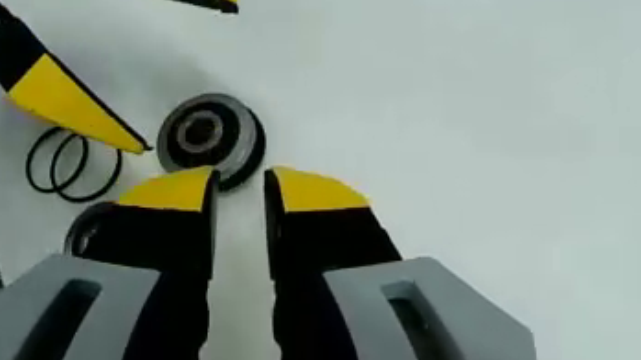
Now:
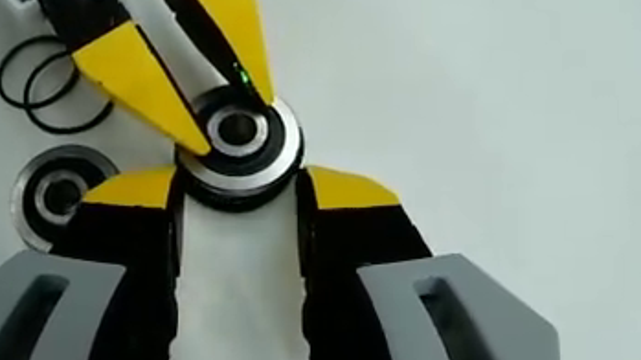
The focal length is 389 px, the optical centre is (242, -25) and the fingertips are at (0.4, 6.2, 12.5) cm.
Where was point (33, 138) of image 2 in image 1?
[69, 211]
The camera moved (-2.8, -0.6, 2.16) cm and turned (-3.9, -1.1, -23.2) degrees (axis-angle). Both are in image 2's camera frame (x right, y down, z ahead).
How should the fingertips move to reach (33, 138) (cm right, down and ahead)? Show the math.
Same point in image 1: (69, 211)
Lens distortion: too large to triangulate
Estimated depth: about 13.4 cm
Right of the camera: about -8.6 cm
Down from the camera: about 6.7 cm
From the fingertips = (right, down, depth) - fingertips = (-8.6, 6.7, 13.4) - (0.4, 6.2, 12.5) = (-9.0, 0.5, 0.9) cm
Between the fingers? no
